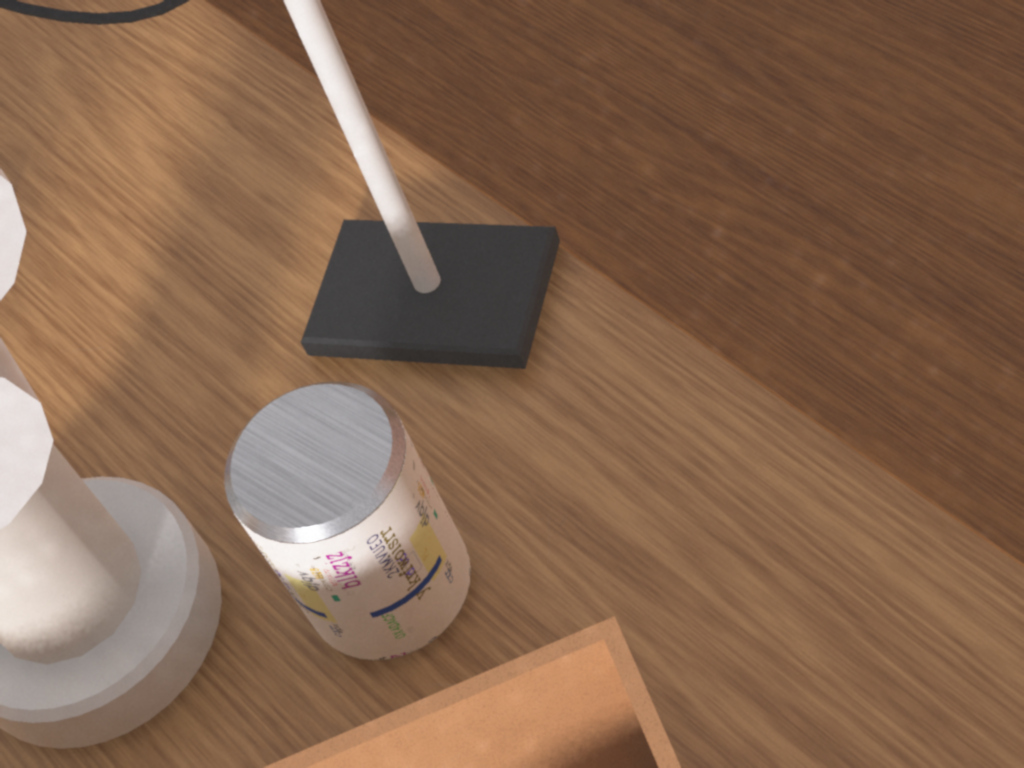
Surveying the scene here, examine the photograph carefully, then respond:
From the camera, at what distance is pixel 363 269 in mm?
883

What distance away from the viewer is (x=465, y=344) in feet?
2.762

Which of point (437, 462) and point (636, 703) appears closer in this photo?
point (636, 703)

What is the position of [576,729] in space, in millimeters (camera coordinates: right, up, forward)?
(24, -126, 663)

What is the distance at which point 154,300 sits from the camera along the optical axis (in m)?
0.924

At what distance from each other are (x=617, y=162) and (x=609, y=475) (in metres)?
1.130

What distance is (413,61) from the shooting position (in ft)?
6.735

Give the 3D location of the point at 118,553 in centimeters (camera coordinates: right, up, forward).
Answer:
(-16.6, -7.1, 76.7)

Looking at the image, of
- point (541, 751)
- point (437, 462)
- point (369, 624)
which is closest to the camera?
point (541, 751)

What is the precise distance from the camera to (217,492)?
2.775ft

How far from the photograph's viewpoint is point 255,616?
802 mm

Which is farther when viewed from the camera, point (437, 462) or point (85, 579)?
point (437, 462)

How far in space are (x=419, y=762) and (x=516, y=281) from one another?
0.282 meters

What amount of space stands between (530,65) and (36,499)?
1.376 metres

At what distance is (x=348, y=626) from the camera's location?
746 millimetres

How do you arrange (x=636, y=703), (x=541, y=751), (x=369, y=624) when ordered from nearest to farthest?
(x=636, y=703) < (x=541, y=751) < (x=369, y=624)

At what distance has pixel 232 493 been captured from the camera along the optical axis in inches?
27.80

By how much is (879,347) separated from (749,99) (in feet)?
1.151

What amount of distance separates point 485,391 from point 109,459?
0.186 meters

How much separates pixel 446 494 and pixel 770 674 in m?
0.172

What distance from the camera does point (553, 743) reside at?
26.20 inches

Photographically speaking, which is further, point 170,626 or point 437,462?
point 437,462

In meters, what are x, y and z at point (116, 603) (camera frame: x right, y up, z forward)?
(-0.167, -0.093, 0.768)
